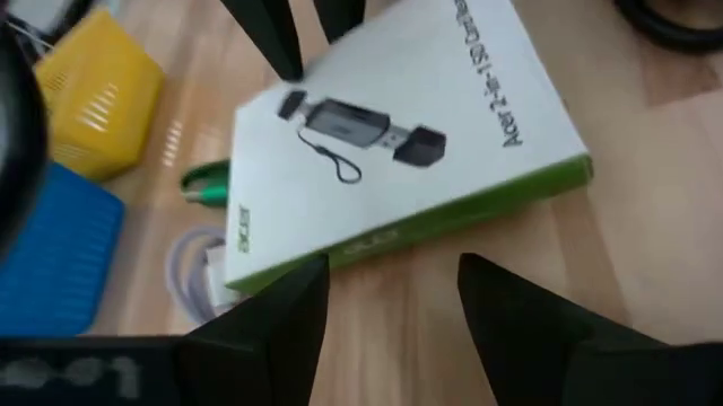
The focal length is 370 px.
Gripper needs to go left or right to reach the green-tipped pen at (206, 185)?
left
How far must the end effector move forward until its tips are level with the green-tipped pen at (206, 185)? [cm]
7.4
